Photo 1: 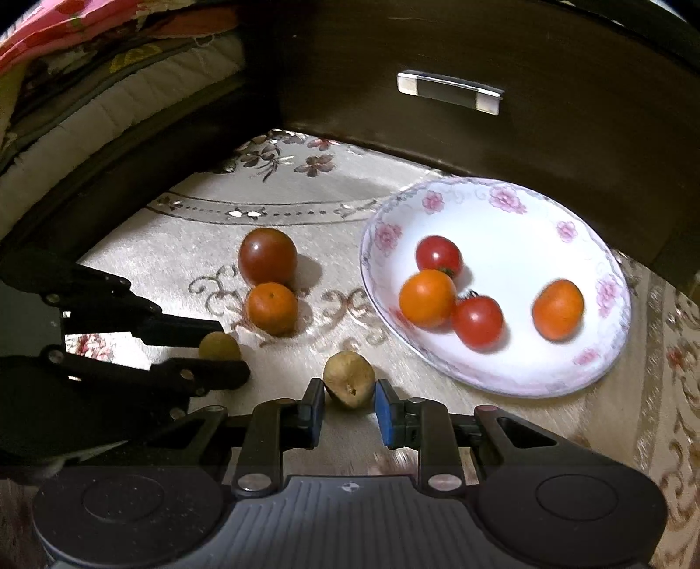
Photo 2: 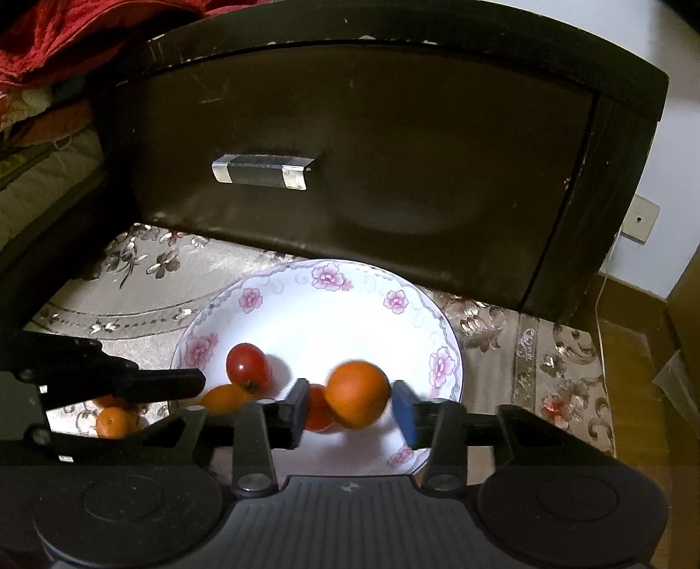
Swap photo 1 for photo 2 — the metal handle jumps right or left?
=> left
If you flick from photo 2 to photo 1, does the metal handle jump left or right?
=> right
